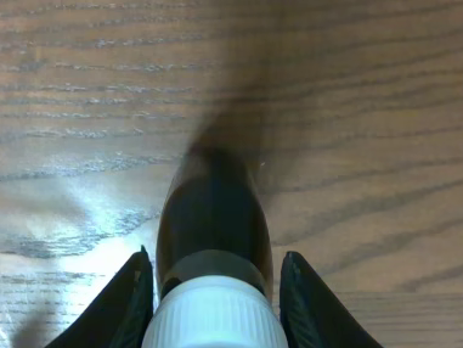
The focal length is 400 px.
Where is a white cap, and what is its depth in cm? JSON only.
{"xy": [214, 323], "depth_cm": 6.9}
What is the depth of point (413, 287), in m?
0.187
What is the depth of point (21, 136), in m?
0.172
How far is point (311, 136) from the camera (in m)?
0.174
